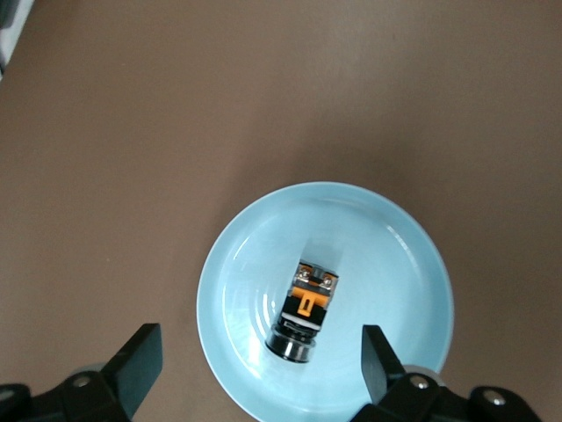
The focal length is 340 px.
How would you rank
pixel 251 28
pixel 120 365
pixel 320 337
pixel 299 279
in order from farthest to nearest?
1. pixel 251 28
2. pixel 320 337
3. pixel 299 279
4. pixel 120 365

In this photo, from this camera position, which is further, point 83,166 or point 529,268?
point 83,166

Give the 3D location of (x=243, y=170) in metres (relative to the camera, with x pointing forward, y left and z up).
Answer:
(0.276, 0.032, 0.036)

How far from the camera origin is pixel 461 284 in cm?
26.2

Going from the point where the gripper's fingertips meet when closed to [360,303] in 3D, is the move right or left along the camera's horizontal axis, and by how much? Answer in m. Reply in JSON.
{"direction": "right", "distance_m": 0.069}

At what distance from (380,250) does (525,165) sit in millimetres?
133

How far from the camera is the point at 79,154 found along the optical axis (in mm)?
283

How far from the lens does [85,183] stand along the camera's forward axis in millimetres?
282

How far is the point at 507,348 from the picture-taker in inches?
10.14

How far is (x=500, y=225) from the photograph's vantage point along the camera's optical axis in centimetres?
26.3

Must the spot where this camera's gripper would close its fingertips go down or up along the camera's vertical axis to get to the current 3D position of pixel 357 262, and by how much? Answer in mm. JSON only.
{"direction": "up", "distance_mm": 26}

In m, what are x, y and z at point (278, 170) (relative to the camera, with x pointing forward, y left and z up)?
(0.274, 0.004, 0.035)

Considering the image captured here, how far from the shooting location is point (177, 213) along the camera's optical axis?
276mm

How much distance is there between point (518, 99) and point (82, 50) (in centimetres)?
36.2

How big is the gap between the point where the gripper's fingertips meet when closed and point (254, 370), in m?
0.109

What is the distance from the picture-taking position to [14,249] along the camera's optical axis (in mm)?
282

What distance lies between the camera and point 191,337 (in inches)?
10.66

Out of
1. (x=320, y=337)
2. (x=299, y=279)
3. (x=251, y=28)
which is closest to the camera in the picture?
(x=299, y=279)

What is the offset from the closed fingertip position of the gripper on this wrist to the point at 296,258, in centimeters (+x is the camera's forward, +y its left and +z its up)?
(9.8, -2.0, 2.9)

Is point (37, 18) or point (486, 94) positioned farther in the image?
point (37, 18)

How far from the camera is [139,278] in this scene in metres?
0.275

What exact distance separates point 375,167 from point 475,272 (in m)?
0.112

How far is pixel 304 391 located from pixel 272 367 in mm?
30

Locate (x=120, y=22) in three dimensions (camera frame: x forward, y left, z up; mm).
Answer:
(288, 139, 164)

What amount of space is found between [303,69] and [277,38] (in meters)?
0.035

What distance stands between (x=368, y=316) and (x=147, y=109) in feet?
0.803
